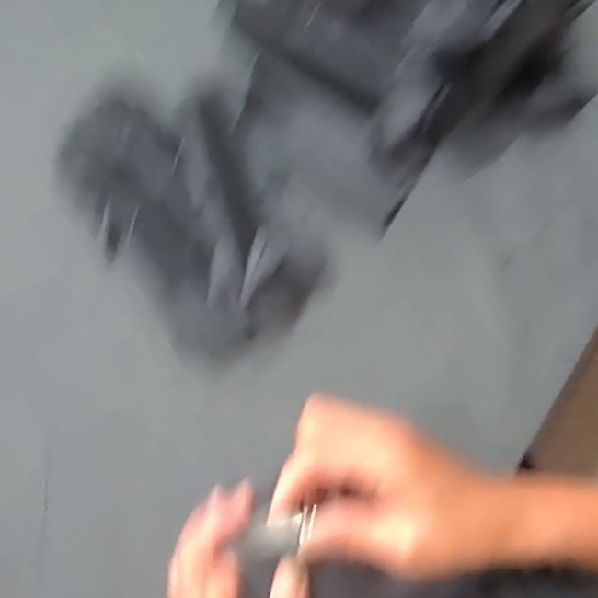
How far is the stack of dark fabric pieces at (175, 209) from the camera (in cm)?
41.6
